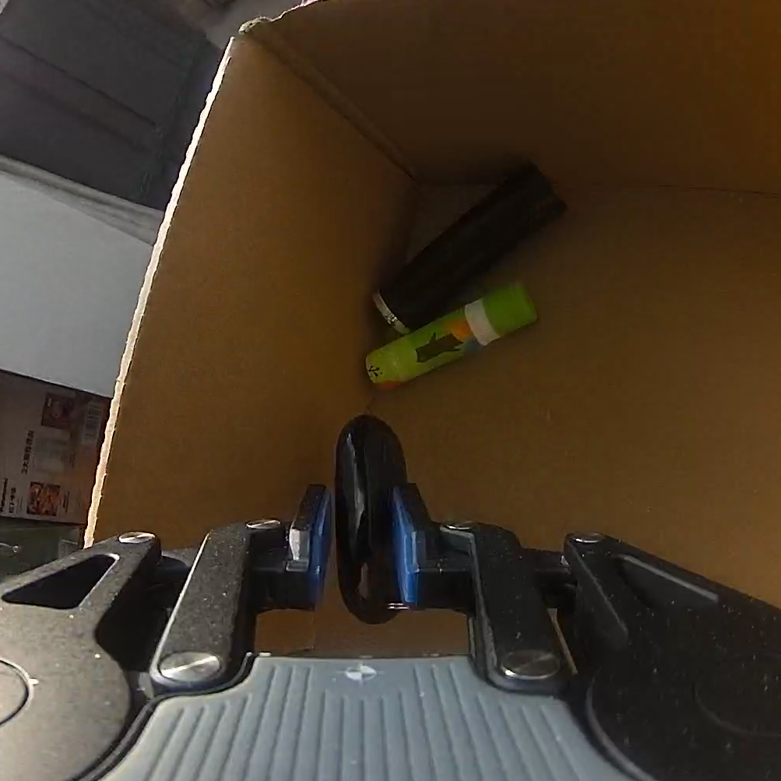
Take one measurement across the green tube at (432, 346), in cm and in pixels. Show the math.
Real size ≈ 6.4 cm
Edge pixels: (369, 377), (529, 299)
Size in the image = √((529 − 369)² + (377 − 299)²) = 178 px
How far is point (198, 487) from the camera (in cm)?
15.9
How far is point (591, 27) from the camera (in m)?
0.12
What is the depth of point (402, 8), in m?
0.13
